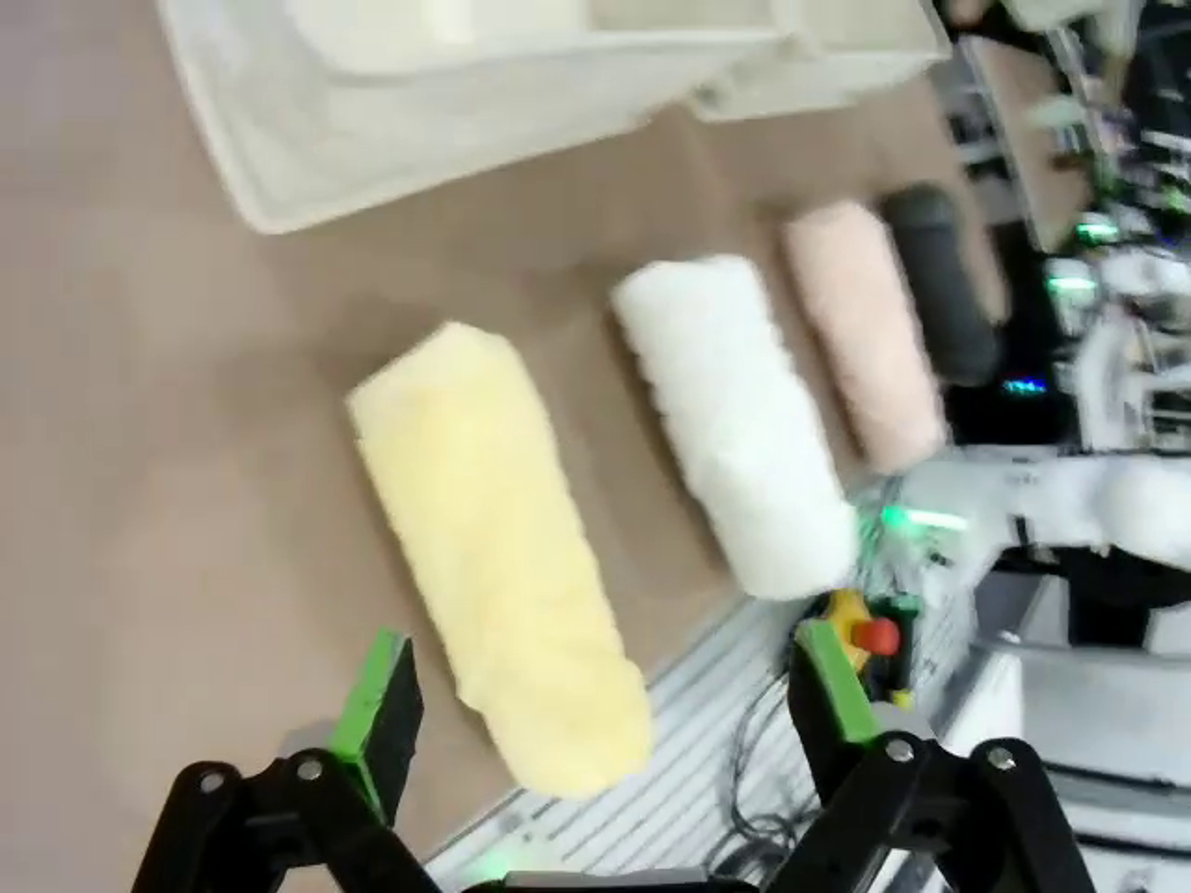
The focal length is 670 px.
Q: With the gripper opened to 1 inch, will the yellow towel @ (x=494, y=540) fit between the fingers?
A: no
